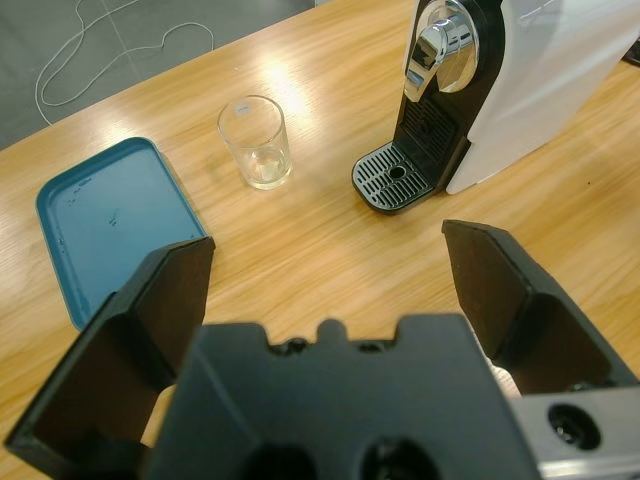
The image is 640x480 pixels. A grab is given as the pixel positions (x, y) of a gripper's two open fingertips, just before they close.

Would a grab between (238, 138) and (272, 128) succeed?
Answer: No

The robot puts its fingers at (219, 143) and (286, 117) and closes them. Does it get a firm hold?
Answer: Yes

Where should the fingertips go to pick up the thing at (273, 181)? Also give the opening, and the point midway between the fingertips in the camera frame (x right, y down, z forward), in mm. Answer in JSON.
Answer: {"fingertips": [[218, 146], [292, 122]], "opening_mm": 90, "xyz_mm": [-83, -146, 346]}

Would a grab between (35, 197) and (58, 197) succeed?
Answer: Yes

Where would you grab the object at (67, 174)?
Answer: [[46, 262], [67, 249]]

